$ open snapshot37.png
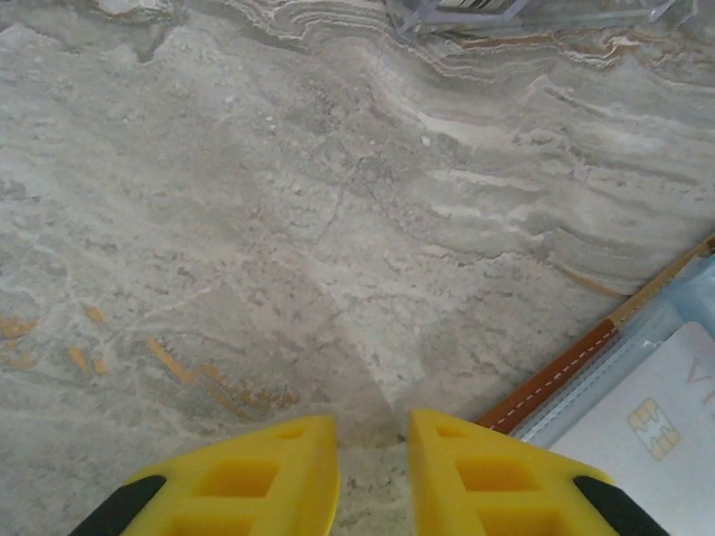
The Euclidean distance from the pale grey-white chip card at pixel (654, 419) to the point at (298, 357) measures 7.9 centimeters.
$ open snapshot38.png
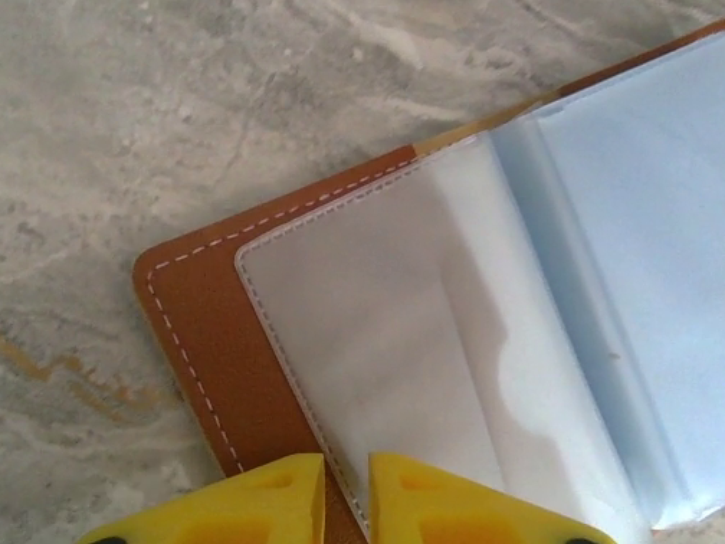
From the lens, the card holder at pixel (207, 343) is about 9.3 centimeters away.
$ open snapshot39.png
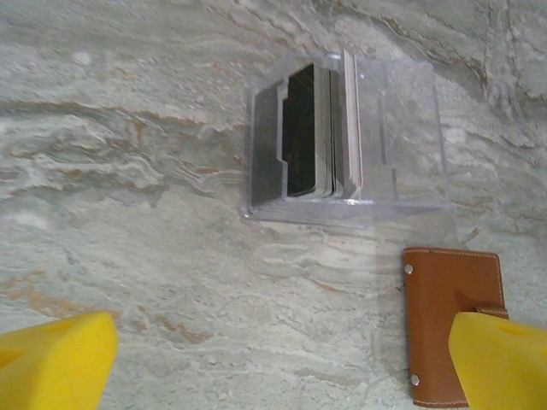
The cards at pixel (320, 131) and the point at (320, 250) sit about 8.6 centimeters from each other.
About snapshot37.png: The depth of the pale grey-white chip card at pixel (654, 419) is 9.5 centimeters.
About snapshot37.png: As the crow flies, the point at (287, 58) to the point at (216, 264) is 5.8 centimeters.
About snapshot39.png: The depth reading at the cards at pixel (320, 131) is 19.8 centimeters.
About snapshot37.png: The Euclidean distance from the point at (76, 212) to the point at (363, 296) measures 6.5 centimeters.
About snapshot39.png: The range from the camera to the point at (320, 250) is 23.9 centimeters.
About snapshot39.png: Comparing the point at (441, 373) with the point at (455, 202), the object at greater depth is the point at (455, 202).
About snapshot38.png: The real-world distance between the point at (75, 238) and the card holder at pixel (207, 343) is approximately 2.7 centimeters.
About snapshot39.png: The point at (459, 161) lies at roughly 29.5 centimeters from the camera.
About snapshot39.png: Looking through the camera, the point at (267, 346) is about 21.2 centimeters away.
